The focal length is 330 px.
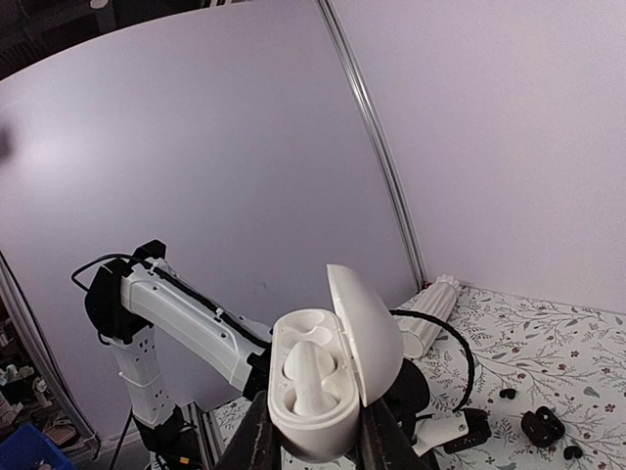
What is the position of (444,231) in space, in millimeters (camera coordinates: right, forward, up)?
(344, 838, 4)

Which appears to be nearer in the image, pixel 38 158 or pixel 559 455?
pixel 559 455

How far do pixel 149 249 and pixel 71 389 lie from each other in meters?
0.570

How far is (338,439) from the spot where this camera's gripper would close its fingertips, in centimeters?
2.7

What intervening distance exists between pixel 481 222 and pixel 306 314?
728 mm

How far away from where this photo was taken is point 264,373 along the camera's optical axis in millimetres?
293

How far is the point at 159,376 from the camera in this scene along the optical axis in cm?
44.4

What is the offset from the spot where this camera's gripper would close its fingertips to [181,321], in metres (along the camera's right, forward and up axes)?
(-0.140, 0.228, -0.040)

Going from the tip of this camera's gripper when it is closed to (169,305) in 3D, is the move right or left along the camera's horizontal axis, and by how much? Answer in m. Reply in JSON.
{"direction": "left", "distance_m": 0.153}

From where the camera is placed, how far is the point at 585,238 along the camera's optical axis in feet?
1.592

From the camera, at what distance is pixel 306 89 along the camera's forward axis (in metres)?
0.831

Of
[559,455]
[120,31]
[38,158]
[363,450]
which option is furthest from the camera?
[120,31]

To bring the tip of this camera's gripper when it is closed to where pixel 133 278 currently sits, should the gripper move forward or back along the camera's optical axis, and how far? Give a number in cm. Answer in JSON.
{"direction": "forward", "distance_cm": 23.5}

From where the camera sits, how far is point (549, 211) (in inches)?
21.45

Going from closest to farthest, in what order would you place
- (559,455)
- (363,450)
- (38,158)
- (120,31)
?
1. (363,450)
2. (559,455)
3. (38,158)
4. (120,31)

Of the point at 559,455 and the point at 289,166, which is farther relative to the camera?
the point at 289,166

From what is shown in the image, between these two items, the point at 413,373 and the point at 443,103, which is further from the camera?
the point at 443,103

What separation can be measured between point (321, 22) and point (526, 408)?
3.394 ft

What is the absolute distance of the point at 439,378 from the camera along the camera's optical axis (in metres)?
0.545

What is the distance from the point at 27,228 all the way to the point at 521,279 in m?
1.124

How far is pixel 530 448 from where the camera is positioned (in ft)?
1.038

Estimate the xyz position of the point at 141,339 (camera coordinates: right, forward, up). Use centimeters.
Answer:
(-23.8, 40.2, -14.6)

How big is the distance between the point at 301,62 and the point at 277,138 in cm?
23.5

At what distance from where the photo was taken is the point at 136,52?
641 millimetres

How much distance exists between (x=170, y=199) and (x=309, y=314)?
26.88 inches

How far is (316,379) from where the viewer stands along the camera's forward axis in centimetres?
7.9

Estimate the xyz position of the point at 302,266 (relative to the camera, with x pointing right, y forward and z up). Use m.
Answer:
(-0.029, 0.841, -0.085)
